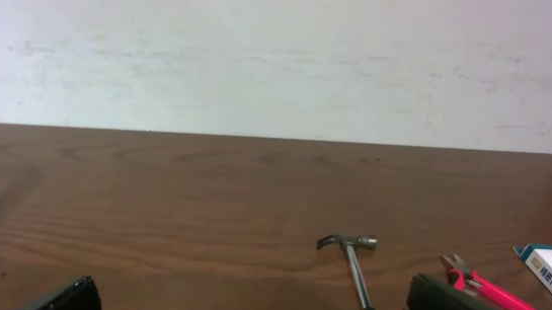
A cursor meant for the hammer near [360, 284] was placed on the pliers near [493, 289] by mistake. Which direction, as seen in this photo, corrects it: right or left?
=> left
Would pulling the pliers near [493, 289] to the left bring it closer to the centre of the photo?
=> yes
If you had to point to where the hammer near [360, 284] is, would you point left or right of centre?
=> right
